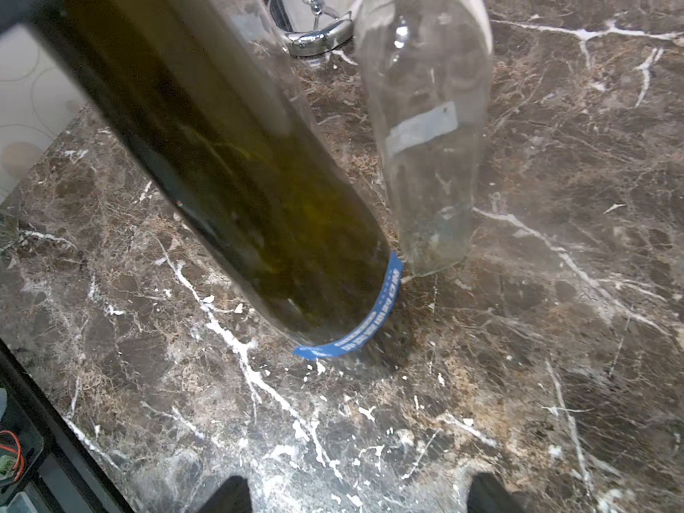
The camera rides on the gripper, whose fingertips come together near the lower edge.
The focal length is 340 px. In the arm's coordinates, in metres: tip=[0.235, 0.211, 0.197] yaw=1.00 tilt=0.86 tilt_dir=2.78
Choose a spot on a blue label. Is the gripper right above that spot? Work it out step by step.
Blue label: at (361, 327)
Where the gripper would land: (415, 459)
Offset right in the image ≈ -0.012 m
Offset up in the image ≈ 0.059 m
Image right, in the arm's axes = (cos(yaw), sin(yaw)) = (cos(1.00), sin(1.00)) = (0.540, 0.841)
Image up, in the arm's axes = (-sin(yaw), cos(yaw)) = (-0.841, 0.540)
Move = offset right × image right + offset up × image up = -0.012 × (0.540, 0.841) + 0.059 × (-0.841, 0.540) = (-0.056, 0.022) m
New position = tip + move = (0.235, 0.211) + (-0.056, 0.022) = (0.179, 0.233) m
Distance to move = √((-0.056)² + 0.022²) = 0.060 m
Lined up (within 0.02 m)? 0.060 ≥ 0.02, so no
